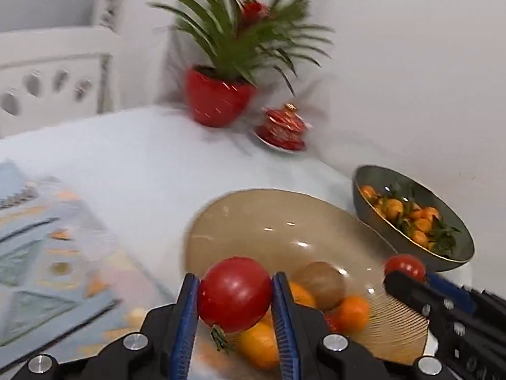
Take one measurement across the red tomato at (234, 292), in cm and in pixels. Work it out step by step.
True size ~ 2.8 cm
Edges: (234, 257), (234, 332)
Apparent size = 332 - 257 = 75 px
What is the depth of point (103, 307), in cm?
26.0
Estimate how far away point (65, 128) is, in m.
0.519
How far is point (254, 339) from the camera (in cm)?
25.1
